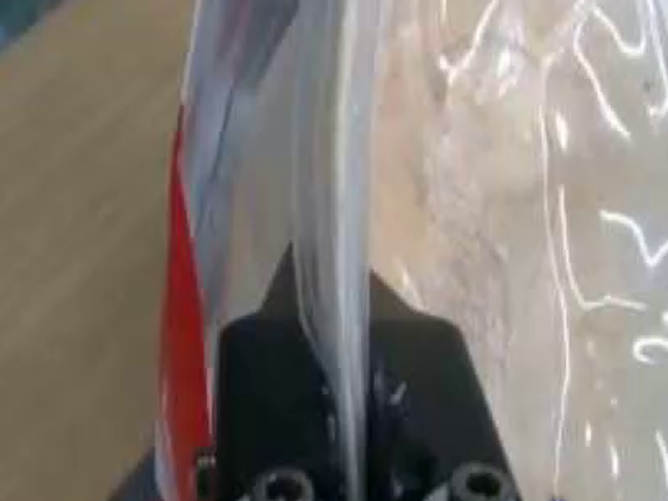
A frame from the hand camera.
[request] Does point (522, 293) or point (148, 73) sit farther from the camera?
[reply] point (148, 73)
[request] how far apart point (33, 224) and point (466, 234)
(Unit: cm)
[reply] 40.2
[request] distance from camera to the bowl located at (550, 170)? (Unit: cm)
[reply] 19.0
